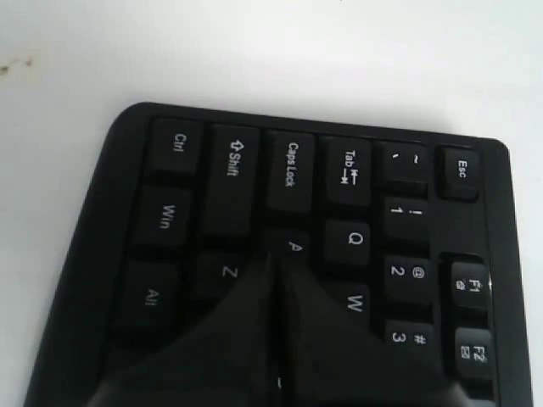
> Where do I need to move, side to side and up and down, to be pointing at the keyboard located at (396, 216)?
Right by 3.9 cm; up by 1.8 cm.
> Compute the distance along the gripper's forward axis from the finger tips to the keyboard located at (396, 216).
2.1 cm.
